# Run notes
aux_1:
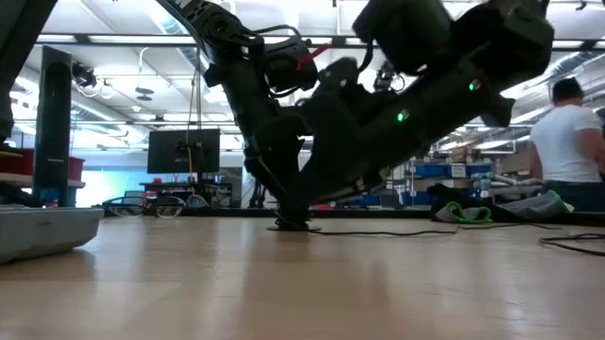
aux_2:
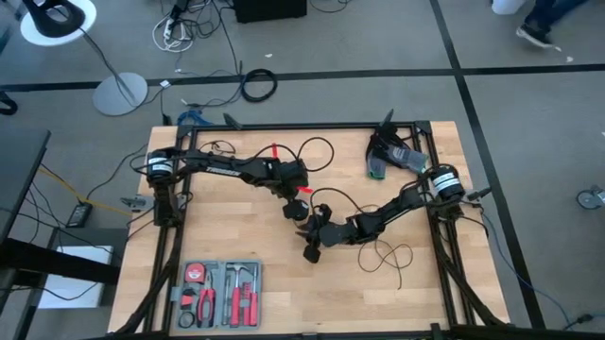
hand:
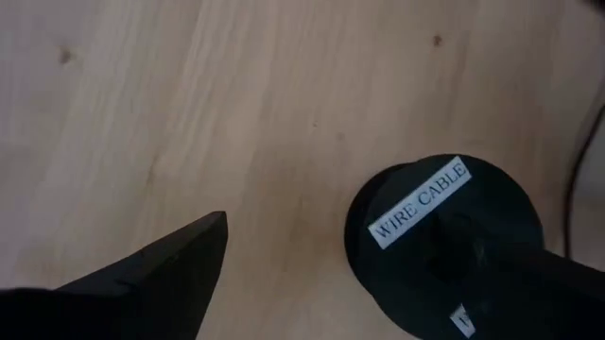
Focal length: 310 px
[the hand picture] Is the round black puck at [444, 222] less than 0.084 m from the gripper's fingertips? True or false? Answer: True
